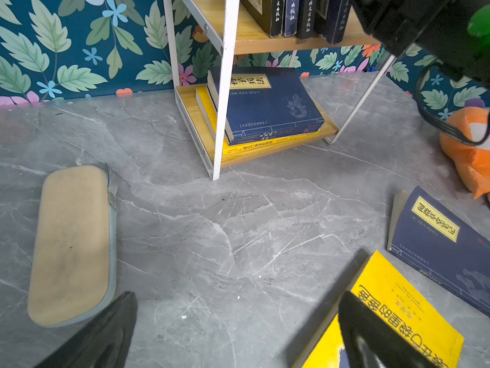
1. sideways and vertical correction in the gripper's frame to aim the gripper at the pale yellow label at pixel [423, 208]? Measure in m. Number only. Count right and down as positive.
[0.339, 0.113]
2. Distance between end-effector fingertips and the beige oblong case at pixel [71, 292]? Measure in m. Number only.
0.205
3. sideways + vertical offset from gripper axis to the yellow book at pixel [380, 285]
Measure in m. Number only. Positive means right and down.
[0.205, 0.162]
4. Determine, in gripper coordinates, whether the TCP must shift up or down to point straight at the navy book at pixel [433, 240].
down
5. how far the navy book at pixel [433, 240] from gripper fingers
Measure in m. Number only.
0.431
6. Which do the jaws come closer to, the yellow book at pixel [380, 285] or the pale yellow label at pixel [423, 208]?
yellow book
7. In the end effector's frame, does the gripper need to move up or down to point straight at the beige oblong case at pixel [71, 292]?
down
